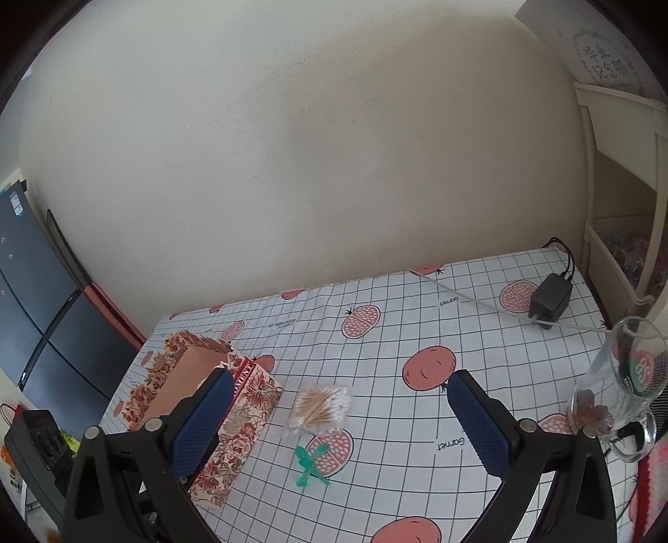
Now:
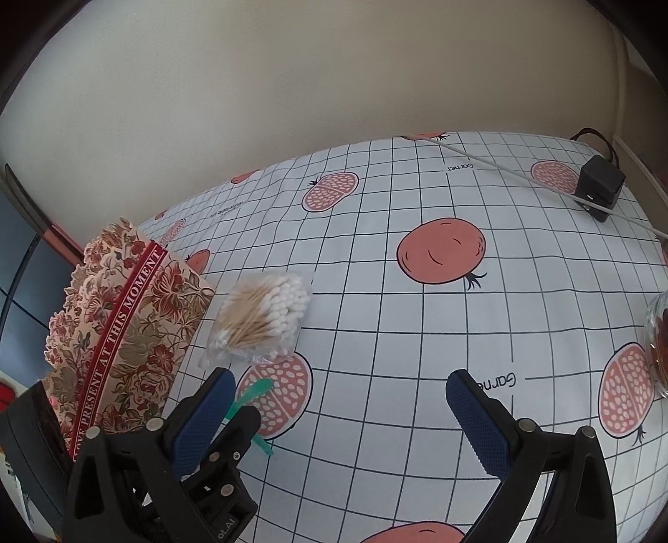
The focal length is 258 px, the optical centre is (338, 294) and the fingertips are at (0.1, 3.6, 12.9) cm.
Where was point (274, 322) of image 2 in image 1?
[333, 414]
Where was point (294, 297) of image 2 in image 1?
[343, 399]
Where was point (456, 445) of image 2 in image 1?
[429, 475]
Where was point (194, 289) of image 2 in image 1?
[271, 387]
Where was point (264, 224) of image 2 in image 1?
[316, 344]
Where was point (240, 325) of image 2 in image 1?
[310, 414]
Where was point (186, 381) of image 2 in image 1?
[265, 446]
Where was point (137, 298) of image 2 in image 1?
[237, 394]
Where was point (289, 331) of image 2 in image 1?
[341, 418]
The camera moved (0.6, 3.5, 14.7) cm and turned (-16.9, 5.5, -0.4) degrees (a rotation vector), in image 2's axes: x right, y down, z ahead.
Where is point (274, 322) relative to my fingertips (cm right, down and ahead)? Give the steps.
Same point in image 1: (333, 414)
Lens distortion: small
Without the rotation = (333, 414) rotated by (16.9, -5.5, 0.4) degrees = (309, 331)
Shift in x = 309 − 274 = 35 px
Pixels from centre = 309 − 338 = -29 px
Depth = (focal length × move right − pixels from centre × move ahead) / shift = (258 × 0.6 − (-29) × 14.7) / 35 = (154.8 − (-426.3)) / 35 = 581.1 / 35 = 16.6 cm
Right of the camera = (x − centre x) × depth / focal length = (274 − 338) × 16.6 / 258 = -4.1 cm
Down from the camera = (y − centre y) × depth / focal length = (322 − 294) × 16.6 / 258 = 1.8 cm
From the fingertips = (right, down, depth) − fingertips = (-4.1, 1.8, 16.6) − (0.1, 3.6, 12.9) = (-4.2, -1.8, 3.7) cm
If I closed now, would that point be between the fingertips? no
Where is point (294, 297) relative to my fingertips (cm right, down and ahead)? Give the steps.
Same point in image 1: (343, 399)
Lens distortion: small
Without the rotation = (343, 399) rotated by (16.9, -5.5, 0.4) degrees = (318, 318)
Shift in x = 318 − 294 = 24 px
Pixels from centre = 318 − 338 = -20 px
Depth = (focal length × move right − pixels from centre × move ahead) / shift = (258 × 0.6 − (-20) × 14.7) / 24 = (154.8 − (-294)) / 24 = 448.8 / 24 = 18.7 cm
Right of the camera = (x − centre x) × depth / focal length = (294 − 338) × 18.7 / 258 = -3.2 cm
Down from the camera = (y − centre y) × depth / focal length = (297 − 294) × 18.7 / 258 = 0.2 cm
From the fingertips = (right, down, depth) − fingertips = (-3.2, 0.2, 18.7) − (0.1, 3.6, 12.9) = (-3.3, -3.4, 5.8) cm
If I closed now, would that point be between the fingertips? no
